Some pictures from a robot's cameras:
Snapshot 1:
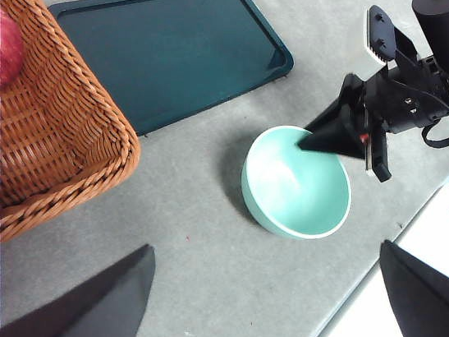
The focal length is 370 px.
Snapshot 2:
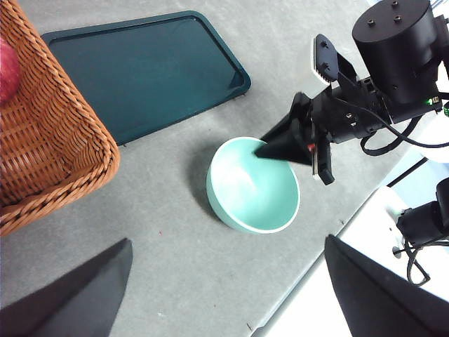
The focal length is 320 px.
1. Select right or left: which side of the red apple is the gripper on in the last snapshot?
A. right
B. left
A
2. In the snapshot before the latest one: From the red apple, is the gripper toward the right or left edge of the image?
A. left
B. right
B
